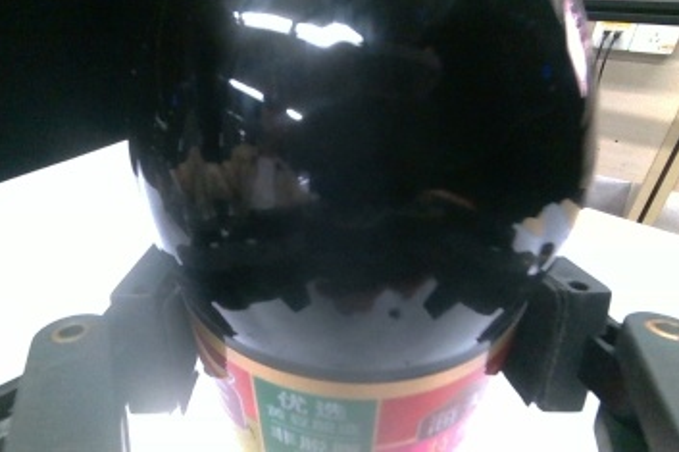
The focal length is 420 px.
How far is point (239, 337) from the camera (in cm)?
6.7
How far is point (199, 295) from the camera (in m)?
0.067
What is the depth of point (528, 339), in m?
0.084
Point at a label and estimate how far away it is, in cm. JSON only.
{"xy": [295, 412], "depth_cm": 7.1}
